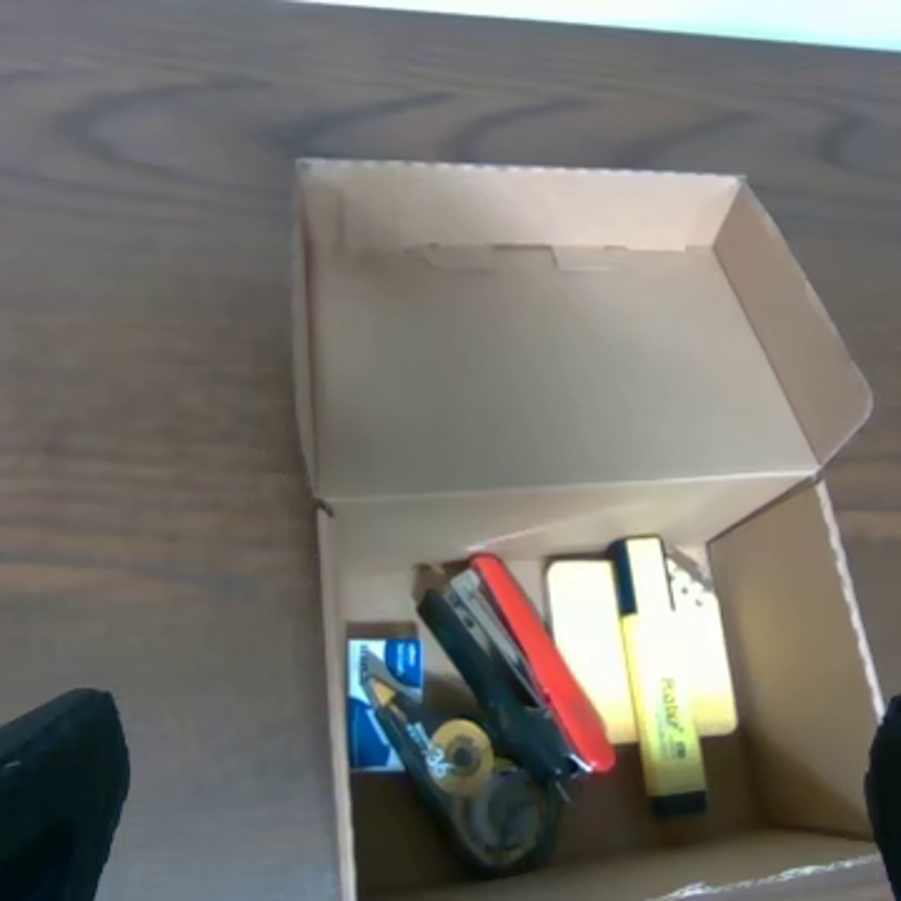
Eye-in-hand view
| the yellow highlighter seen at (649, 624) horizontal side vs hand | right |
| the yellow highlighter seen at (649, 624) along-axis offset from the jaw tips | 8 inches |
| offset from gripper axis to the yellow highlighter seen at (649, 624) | 3 inches to the right / 6 inches down |
